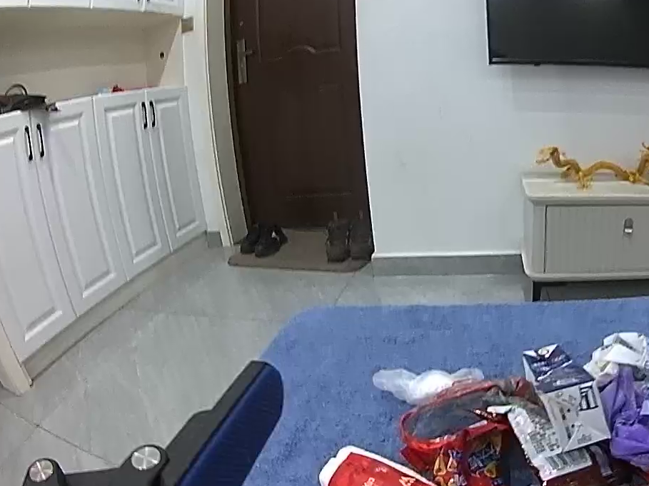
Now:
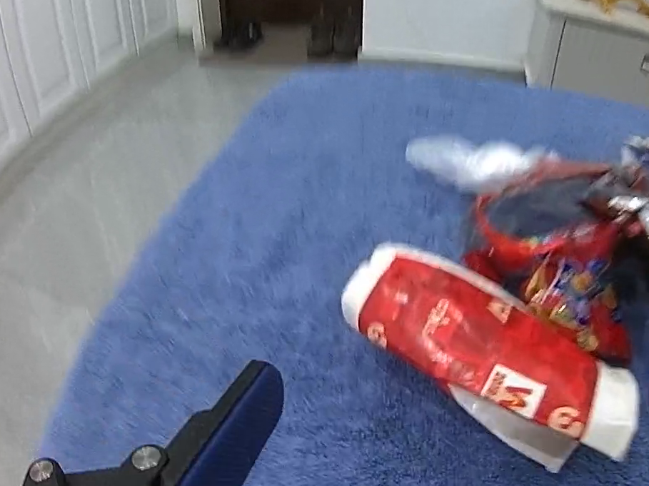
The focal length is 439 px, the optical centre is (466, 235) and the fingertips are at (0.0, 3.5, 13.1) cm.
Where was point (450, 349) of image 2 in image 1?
out of view
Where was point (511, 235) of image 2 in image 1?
[423, 436]
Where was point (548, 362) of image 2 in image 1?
out of view
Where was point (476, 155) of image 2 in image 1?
[416, 380]
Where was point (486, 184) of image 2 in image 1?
[422, 400]
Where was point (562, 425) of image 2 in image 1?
out of view
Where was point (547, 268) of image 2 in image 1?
[444, 456]
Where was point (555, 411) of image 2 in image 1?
out of view
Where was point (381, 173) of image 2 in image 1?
[358, 394]
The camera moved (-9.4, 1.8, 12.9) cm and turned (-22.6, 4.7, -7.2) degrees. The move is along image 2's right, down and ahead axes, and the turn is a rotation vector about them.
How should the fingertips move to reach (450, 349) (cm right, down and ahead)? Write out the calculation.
Same point in image 1: out of view, so can't triangulate
Depth by eye ≈ 16.1 cm
Right of the camera = (x - centre x) * depth / focal length = (450 - 466) * 16.1 / 439 = -0.6 cm
Down from the camera = (y - centre y) * depth / focal length = (349 - 235) * 16.1 / 439 = 4.2 cm
Offset = (right, down, depth) - fingertips = (-0.6, 4.2, 16.1) - (0.0, 3.5, 13.1) = (-0.6, 0.7, 3.0) cm
Between the fingers? no
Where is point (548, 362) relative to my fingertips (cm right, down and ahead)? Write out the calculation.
Same point in image 1: out of view, so can't triangulate
Depth by eye ≈ 16.1 cm
Right of the camera ≈ 3.1 cm
Down from the camera ≈ 4.8 cm
Offset = (right, down, depth) - fingertips = (3.1, 4.8, 16.1) - (0.0, 3.5, 13.1) = (3.1, 1.3, 3.0) cm
Between the fingers? no
